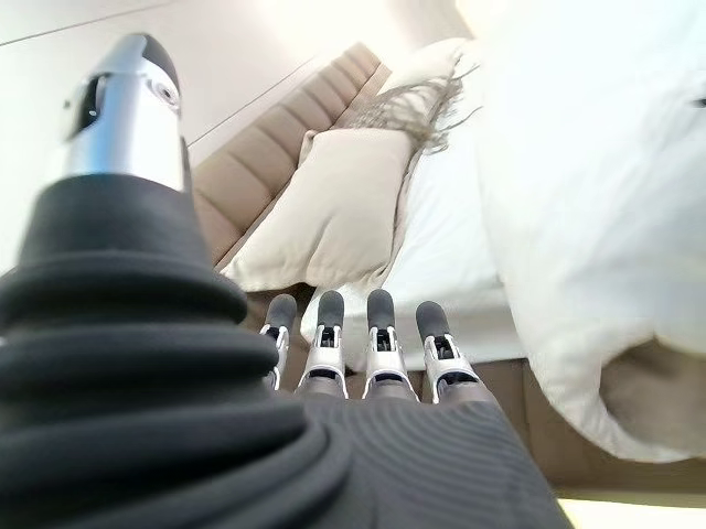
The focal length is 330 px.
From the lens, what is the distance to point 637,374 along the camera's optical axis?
0.912 feet

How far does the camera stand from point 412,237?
66.6 centimetres

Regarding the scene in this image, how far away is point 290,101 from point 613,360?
1.18 metres

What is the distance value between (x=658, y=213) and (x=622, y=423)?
193 millimetres

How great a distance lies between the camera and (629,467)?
36.6 centimetres

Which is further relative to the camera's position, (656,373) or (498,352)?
(498,352)

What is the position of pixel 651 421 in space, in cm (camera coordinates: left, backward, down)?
(-29.7, -28.8, 13.7)

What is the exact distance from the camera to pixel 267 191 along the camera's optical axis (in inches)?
38.17

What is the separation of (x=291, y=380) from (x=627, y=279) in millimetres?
620

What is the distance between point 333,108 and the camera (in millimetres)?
1319

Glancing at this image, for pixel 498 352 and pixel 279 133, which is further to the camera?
pixel 279 133

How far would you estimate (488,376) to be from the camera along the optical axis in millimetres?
538

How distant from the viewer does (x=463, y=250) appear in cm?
53.7

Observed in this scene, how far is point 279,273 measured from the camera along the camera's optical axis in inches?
29.93

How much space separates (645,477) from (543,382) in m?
0.21

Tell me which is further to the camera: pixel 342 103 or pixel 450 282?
pixel 342 103

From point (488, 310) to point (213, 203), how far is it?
0.67m

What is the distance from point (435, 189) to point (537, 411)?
0.47m

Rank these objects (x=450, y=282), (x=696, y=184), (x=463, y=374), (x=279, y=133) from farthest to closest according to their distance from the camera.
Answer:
(x=279, y=133) > (x=450, y=282) > (x=696, y=184) > (x=463, y=374)

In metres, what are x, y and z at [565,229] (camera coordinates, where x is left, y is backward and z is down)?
(-0.232, -0.312, -0.039)

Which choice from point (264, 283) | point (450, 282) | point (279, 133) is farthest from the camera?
point (279, 133)

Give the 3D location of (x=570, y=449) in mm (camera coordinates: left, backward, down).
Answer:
(-313, -410, 227)

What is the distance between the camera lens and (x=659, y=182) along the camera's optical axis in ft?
0.86
